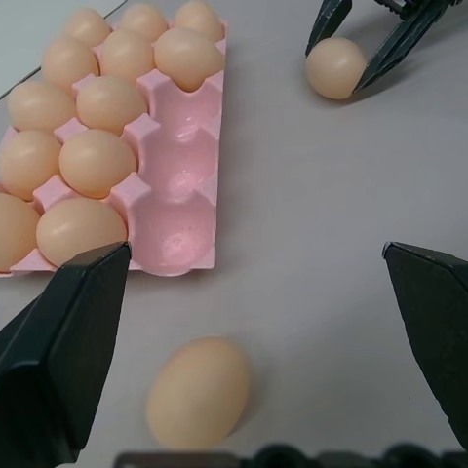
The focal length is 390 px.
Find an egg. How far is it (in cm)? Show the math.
Pixel: (200, 389)
Opposite edges: (159, 374), (240, 415)
Apparent size = sqrt((240 - 159)^2 + (415 - 374)^2) = 91 px
Real size: about 3.5 cm
Depth = focal length * real size / apparent size = 390 * 3.5 / 91 = 15.0 cm
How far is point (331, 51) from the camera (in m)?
0.25
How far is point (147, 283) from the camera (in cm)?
20.7
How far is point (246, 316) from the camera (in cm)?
18.8
